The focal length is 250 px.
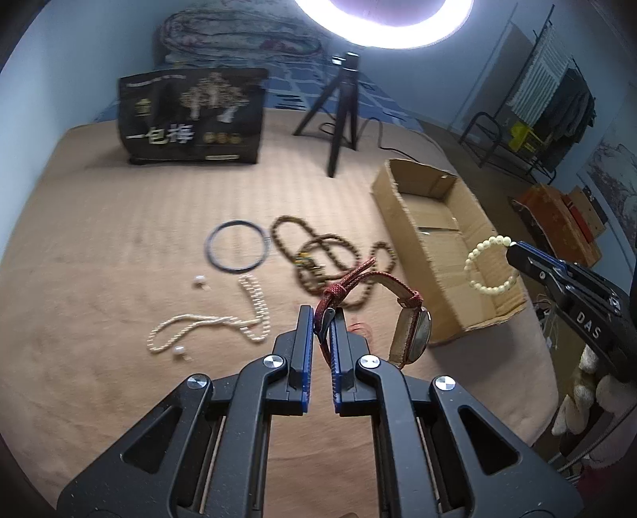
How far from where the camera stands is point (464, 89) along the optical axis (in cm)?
144.5

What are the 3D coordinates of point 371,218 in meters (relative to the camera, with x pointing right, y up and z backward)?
(0.074, 0.047, -0.344)

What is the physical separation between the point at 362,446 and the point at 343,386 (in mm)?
181

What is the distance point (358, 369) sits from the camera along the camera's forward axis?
0.073 m

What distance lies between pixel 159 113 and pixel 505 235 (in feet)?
4.945

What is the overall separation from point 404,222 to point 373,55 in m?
1.603

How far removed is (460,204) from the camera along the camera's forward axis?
37.8cm

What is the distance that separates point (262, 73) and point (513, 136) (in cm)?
219.9

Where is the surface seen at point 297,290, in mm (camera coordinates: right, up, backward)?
(-22, -41, -254)

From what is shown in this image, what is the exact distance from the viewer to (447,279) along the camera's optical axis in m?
0.308

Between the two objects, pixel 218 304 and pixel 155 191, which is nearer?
pixel 218 304

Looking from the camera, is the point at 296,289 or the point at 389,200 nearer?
the point at 296,289

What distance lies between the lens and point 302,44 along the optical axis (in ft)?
2.534

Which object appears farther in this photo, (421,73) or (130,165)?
(421,73)

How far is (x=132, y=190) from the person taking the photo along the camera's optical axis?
0.268m

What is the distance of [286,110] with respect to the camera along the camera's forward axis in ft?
1.590

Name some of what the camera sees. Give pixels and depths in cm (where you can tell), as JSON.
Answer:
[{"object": "cardboard box", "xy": [458, 292], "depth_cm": 30.0}, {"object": "pearl necklace", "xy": [223, 319]}, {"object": "watch", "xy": [412, 333], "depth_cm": 11.2}]

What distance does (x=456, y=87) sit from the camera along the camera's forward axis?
1.430 meters
